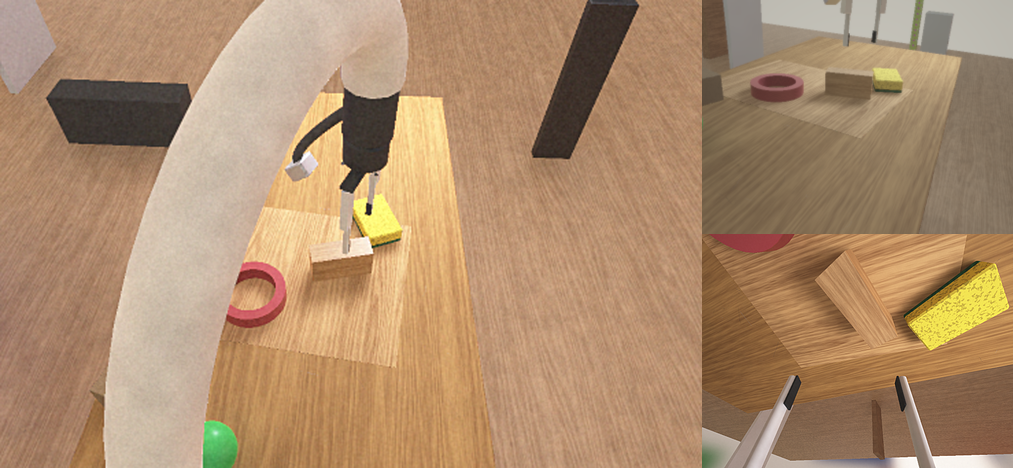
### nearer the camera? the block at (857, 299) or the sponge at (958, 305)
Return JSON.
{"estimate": "block"}

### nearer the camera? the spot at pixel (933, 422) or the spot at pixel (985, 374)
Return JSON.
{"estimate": "spot at pixel (985, 374)"}

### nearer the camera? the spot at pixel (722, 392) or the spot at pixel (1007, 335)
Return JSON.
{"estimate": "spot at pixel (1007, 335)"}

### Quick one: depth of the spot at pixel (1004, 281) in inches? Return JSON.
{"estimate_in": 6.1}

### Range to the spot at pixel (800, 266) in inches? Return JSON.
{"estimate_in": 6.2}

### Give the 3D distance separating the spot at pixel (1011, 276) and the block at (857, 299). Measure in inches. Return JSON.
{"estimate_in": 7.2}

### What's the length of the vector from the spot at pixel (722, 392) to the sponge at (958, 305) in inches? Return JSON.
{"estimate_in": 21.4}

